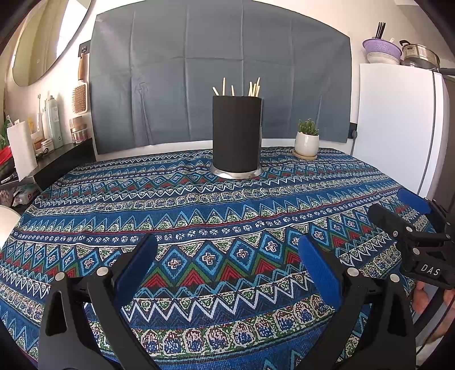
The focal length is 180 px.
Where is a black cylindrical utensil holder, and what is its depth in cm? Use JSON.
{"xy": [236, 116], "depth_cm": 30.3}
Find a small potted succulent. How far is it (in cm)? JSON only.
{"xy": [307, 139], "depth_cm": 46.2}
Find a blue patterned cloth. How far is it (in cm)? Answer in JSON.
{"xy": [228, 294], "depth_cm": 13.4}
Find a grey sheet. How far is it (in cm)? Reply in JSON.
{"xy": [158, 55], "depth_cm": 44.5}
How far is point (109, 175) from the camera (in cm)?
36.0
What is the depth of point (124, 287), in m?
0.06
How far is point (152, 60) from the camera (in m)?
0.45
